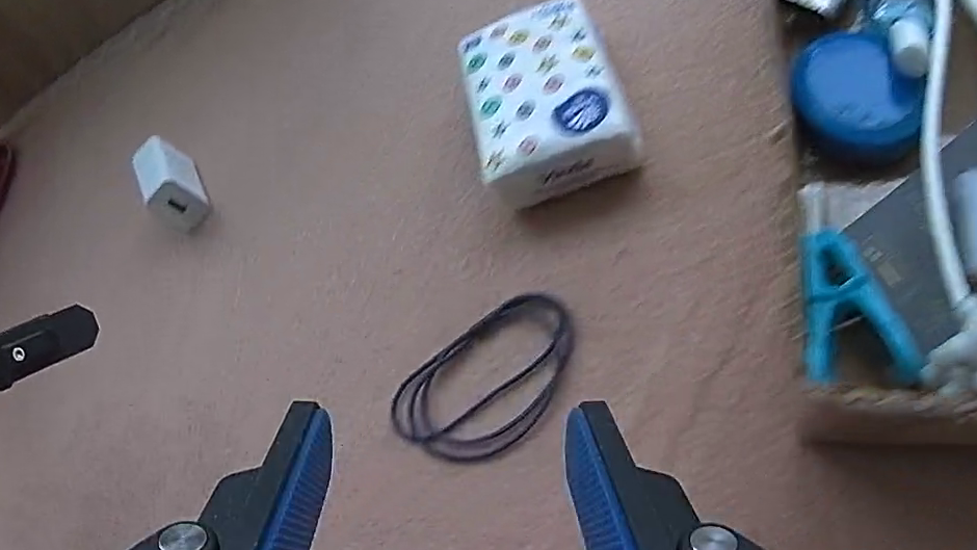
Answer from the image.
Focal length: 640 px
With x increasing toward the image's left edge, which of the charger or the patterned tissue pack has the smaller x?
the patterned tissue pack
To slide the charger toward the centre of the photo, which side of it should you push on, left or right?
left
